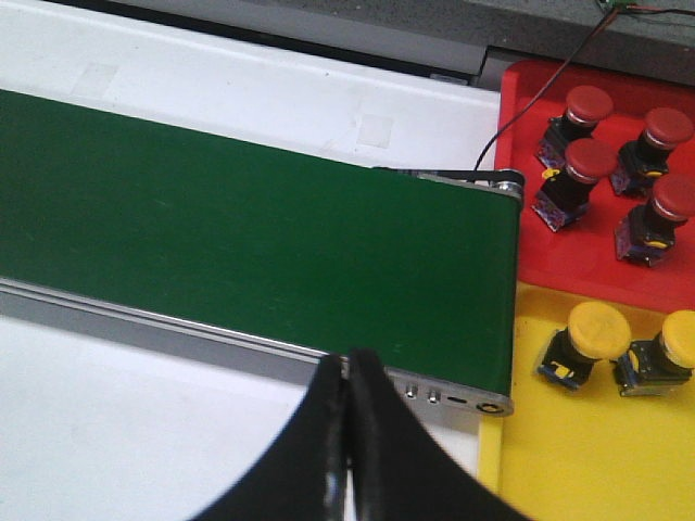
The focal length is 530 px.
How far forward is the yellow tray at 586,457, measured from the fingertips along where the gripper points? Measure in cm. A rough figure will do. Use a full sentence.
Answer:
Along where the gripper points, the separation between its tips and the yellow tray at 586,457 is 19 centimetres.
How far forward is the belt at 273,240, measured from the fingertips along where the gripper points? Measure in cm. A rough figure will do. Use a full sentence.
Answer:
Along where the gripper points, the separation between its tips and the belt at 273,240 is 24 centimetres.
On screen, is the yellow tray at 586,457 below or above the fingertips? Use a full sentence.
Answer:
The yellow tray at 586,457 appears below the fingertips in the image.
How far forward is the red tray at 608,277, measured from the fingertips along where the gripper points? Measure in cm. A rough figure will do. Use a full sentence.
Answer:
Along where the gripper points, the separation between its tips and the red tray at 608,277 is 30 centimetres.
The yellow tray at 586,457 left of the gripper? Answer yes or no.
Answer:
no
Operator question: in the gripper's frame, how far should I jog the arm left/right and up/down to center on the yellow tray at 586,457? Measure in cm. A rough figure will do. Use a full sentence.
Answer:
In the gripper's own frame, pointing the fingers straight at the yellow tray at 586,457 calls for a shift of 16 centimetres right and 19 centimetres down.
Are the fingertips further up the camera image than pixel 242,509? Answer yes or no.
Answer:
Yes.
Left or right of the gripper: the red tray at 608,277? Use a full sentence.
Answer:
With the gripper as reference, the red tray at 608,277 sits to the right.
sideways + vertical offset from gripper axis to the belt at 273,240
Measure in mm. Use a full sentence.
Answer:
Aligning the claw with the belt at 273,240 in gripper coordinates takes 53 millimetres left and 51 millimetres down.
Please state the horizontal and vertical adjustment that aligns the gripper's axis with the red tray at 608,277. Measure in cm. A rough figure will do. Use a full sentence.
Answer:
To line the gripper up with the red tray at 608,277 in its own frame, it should move 21 centimetres right and 10 centimetres down.
